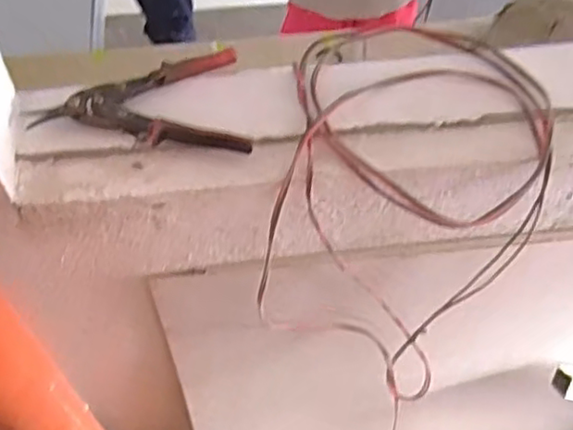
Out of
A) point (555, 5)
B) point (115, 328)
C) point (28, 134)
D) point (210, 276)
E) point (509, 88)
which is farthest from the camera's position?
point (555, 5)

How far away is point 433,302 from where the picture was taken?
893 millimetres

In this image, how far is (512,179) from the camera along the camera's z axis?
0.72 meters

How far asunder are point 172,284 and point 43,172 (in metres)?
0.23

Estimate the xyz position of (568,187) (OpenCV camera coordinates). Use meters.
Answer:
(0.327, -0.032, 0.775)

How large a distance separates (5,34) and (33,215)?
1.75 meters

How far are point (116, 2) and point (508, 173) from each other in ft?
7.40

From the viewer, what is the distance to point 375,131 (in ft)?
2.33

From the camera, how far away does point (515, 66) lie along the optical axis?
751mm

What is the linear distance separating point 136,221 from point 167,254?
0.267 ft

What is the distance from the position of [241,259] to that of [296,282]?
0.365ft

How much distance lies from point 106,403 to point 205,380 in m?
0.24

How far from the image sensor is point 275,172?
0.68 meters

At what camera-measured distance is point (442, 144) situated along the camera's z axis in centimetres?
71.0

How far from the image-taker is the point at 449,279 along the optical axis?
86.9cm

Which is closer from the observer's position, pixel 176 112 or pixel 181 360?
pixel 176 112

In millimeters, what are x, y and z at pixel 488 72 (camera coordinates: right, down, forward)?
(226, -160, 748)

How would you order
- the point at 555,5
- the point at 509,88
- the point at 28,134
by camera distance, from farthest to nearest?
the point at 555,5 → the point at 509,88 → the point at 28,134

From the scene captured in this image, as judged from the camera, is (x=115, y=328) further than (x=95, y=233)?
Yes

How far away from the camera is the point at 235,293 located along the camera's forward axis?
852mm

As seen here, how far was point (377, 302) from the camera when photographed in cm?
87.4

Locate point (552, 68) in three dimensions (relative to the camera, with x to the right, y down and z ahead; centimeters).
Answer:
(29.1, -16.1, 73.4)

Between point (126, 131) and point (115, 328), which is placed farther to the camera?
point (115, 328)
